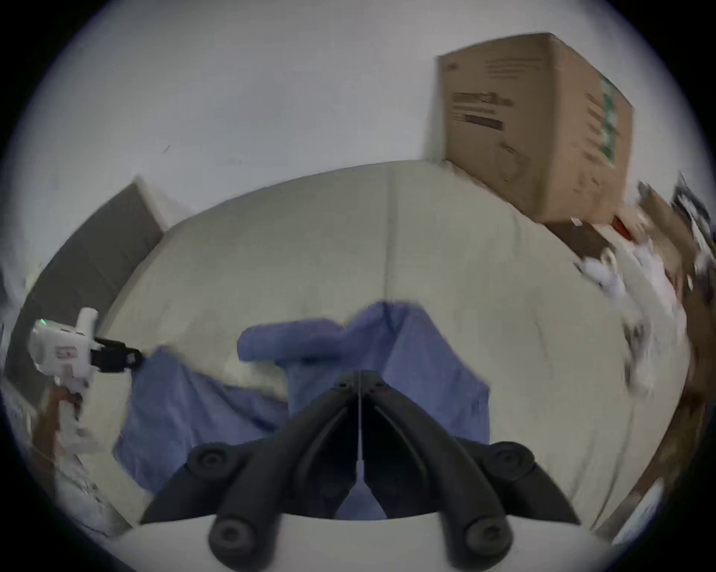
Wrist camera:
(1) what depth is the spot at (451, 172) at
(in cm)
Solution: 65.2
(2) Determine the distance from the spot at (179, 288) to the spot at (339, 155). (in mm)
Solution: 768
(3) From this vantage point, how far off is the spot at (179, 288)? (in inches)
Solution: 16.1
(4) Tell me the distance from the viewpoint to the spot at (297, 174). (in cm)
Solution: 82.2
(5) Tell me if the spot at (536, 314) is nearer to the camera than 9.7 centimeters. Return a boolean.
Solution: false
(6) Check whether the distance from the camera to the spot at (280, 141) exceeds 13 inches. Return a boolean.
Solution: true
